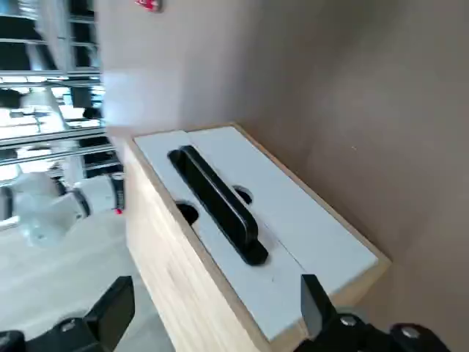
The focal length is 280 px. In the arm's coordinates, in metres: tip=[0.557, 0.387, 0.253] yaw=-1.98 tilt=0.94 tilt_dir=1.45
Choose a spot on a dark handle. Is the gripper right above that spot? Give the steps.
Dark handle: at (220, 205)
Where the gripper would land: (417, 178)
Gap right in the picture ≈ -0.134 m
Gap up in the picture ≈ -0.034 m
Picture right, in the arm's axes = (cos(yaw), sin(yaw)) = (cos(-1.98), sin(-1.98)) = (-0.398, -0.917)
Picture up, in the arm's axes = (-sin(yaw), cos(yaw)) = (0.917, -0.398)
Move = gap right * picture right + gap up * picture up = -0.134 * (-0.398, -0.917) + (-0.034) * (0.917, -0.398) = (0.022, 0.136) m
Target = tip + move = (0.557, 0.387) + (0.022, 0.136) = (0.579, 0.523) m
Length of the move = sqrt(0.022^2 + 0.136^2) = 0.138 m
Lined up (within 0.02 m)? 0.138 >= 0.02, so no
